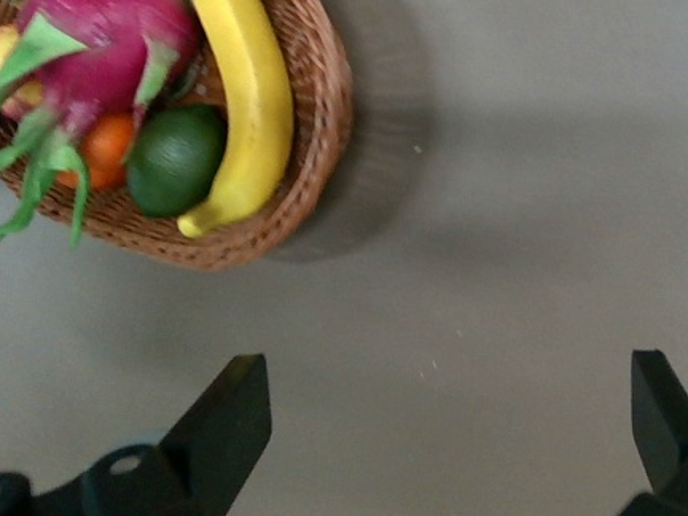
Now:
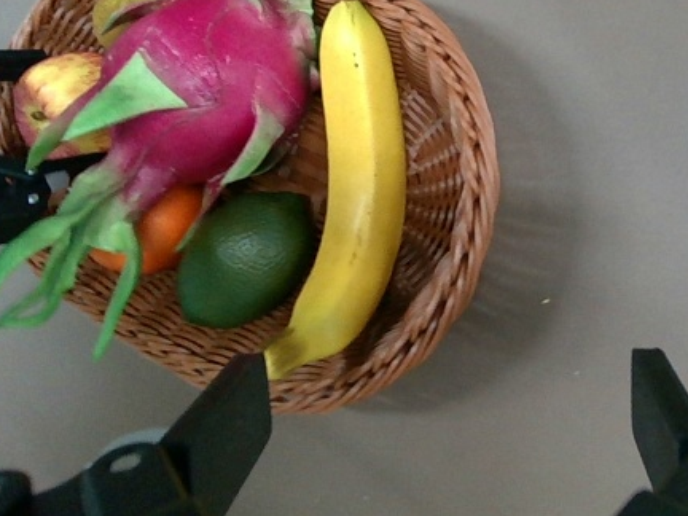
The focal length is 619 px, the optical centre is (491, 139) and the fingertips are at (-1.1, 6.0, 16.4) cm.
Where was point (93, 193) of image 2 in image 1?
[35, 127]
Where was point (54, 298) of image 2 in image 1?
[28, 210]
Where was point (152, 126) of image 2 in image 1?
[68, 69]
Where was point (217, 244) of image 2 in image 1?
[146, 151]
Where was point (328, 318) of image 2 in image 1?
[237, 188]
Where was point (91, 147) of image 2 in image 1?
[37, 97]
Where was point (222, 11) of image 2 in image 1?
out of view
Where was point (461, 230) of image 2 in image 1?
[317, 102]
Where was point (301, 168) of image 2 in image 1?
[214, 84]
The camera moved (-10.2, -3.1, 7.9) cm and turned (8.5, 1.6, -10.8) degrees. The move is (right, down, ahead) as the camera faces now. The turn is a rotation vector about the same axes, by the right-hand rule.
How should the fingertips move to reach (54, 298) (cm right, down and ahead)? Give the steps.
Match in image 1: (28, 210)
Lens distortion: small
With the camera's turn undone = (28, 210) rotated by (-8.5, -1.6, 10.8) degrees = (-22, 213)
Parallax in y = 213 - 298 = -85 px
Pixels from centre = 213 - 139 = 74 px
Depth = (focal length · move down - pixels from centre · move ahead) / parallax = (619 · (-3.1) - 74 · 7.9) / (-85) = (-1918.9 - 584.6) / (-85) = -2503.5 / (-85) = 29.5 cm
Right of the camera ≈ -21.1 cm
Down from the camera ≈ 7.7 cm
From the fingertips = (right, down, depth) - fingertips = (-21.1, 7.7, 29.5) - (-1.1, 6.0, 16.4) = (-20.0, 1.7, 13.1) cm
Between the fingers? no
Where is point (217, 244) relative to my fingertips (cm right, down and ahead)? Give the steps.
Match in image 1: (146, 151)
Lens distortion: small
With the camera's turn undone = (146, 151) rotated by (-8.5, -1.6, 10.8) degrees = (116, 176)
Parallax in x = 116 - 217 = -101 px
Pixels from centre = 116 - 491 = -375 px
Depth = (focal length · move right - pixels from centre · move ahead) / parallax = (619 · (-10.2) - (-375) · 7.9) / (-101) = (-6313.8 - (-2962.5)) / (-101) = -3351.3 / (-101) = 33.2 cm
Right of the camera = (x - centre x) · depth / focal length = (217 - 491) · 33.2 / 619 = -14.7 cm
Down from the camera = (y - centre y) · depth / focal length = (244 - 139) · 33.2 / 619 = 5.6 cm
From the fingertips = (right, down, depth) - fingertips = (-14.7, 5.6, 33.2) - (-1.1, 6.0, 16.4) = (-13.6, -0.4, 16.8) cm
Between the fingers? no
